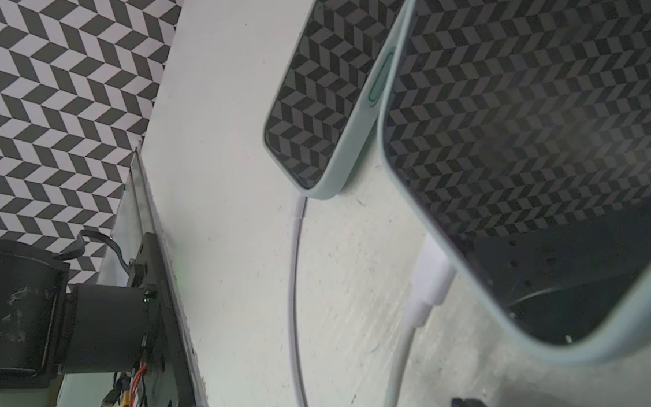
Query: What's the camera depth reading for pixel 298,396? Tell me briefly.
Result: The depth is 16.3cm.
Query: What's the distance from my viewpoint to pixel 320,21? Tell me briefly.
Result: I'd say 15.2cm.
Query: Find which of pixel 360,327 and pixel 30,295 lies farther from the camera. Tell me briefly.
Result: Pixel 30,295 sits farther back.
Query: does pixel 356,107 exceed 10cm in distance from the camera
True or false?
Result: true
